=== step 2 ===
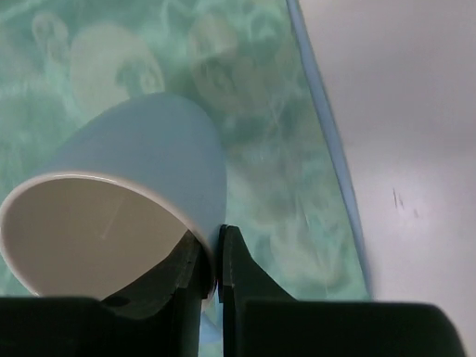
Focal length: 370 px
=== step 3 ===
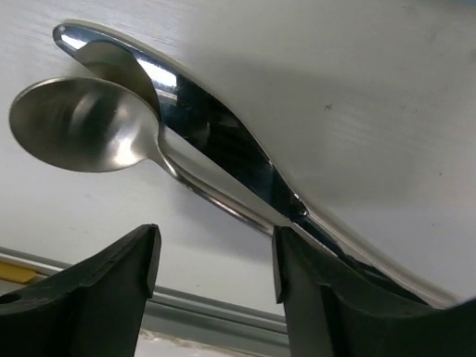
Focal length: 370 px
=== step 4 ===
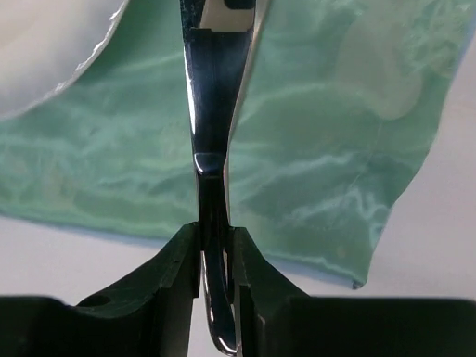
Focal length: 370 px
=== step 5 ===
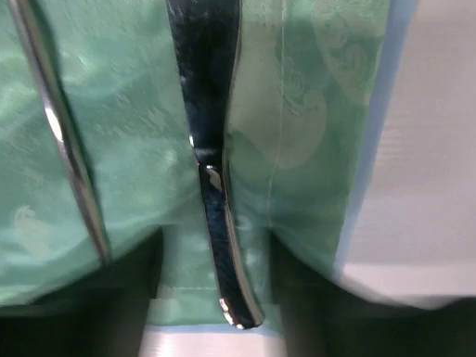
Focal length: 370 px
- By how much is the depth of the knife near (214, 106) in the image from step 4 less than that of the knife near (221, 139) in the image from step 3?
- 27 millimeters.
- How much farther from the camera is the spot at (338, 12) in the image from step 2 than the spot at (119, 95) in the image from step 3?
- 97 millimeters.
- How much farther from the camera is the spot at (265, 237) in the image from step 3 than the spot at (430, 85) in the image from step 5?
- 55 millimeters.
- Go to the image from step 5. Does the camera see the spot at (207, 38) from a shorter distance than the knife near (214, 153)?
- Yes.
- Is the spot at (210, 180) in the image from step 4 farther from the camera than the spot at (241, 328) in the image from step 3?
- No.
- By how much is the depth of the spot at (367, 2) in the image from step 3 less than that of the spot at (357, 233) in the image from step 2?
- 161 millimeters.
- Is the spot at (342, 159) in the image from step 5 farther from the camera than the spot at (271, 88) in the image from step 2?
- No.
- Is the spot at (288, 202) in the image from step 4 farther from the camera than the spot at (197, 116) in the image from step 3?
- Yes.
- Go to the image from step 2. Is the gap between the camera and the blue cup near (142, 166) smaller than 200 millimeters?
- Yes.
